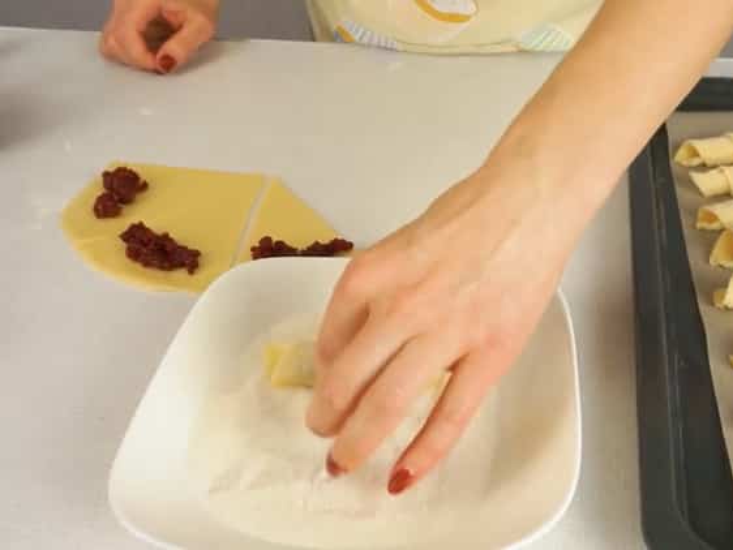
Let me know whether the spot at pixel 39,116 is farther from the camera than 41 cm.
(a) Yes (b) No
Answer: (a)
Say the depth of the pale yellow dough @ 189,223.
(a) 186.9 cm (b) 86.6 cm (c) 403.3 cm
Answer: (b)
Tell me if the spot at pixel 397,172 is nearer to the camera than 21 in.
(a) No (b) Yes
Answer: (a)
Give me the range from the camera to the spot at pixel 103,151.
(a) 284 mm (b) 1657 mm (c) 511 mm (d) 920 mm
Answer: (d)
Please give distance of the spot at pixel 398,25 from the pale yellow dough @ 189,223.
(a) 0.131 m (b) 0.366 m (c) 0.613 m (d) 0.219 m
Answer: (d)
